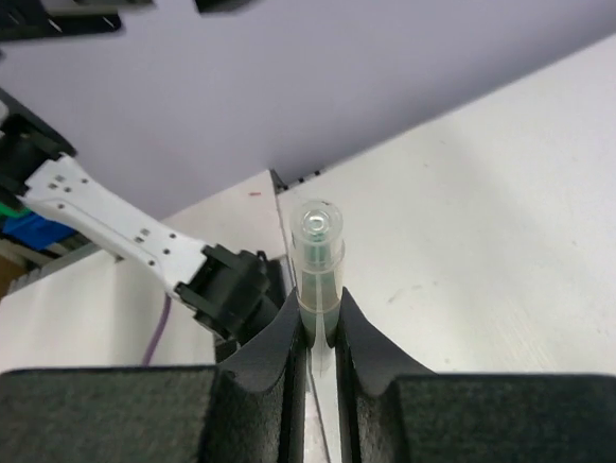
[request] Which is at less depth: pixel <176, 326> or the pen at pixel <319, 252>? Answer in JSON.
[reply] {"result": "pen at pixel <319, 252>"}
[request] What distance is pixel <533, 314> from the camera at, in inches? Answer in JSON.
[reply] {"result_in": 16.1}
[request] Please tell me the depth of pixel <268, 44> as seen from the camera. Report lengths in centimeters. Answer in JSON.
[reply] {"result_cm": 56.7}
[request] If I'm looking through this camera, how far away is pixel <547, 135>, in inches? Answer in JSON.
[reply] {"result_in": 21.0}
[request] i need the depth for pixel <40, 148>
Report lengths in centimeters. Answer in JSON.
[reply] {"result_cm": 42.4}
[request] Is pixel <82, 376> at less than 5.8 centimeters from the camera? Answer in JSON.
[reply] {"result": true}
